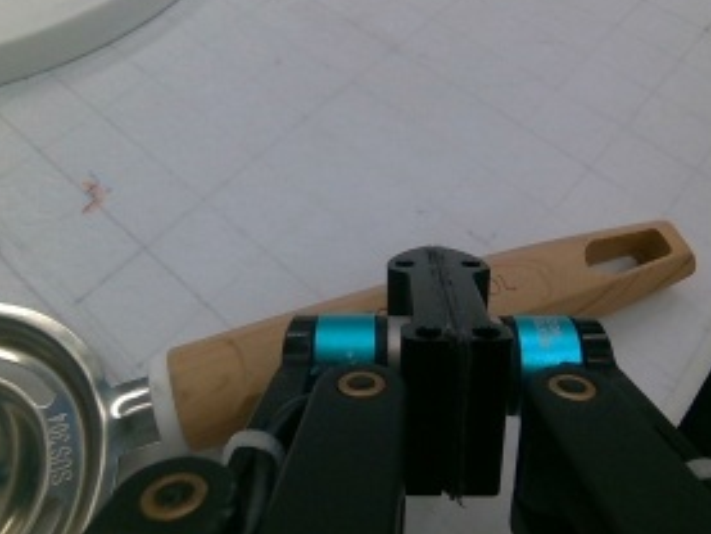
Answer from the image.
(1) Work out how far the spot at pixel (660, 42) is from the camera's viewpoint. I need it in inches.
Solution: Close to 7.1 inches.
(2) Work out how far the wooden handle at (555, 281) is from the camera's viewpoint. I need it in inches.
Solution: Close to 4.3 inches.
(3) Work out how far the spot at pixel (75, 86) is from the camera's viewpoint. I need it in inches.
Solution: Close to 6.7 inches.
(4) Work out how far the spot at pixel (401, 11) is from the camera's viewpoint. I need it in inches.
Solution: Close to 7.4 inches.
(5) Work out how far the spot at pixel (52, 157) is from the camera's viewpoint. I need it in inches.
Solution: Close to 6.2 inches.
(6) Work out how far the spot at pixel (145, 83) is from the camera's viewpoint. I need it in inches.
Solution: Close to 6.7 inches.
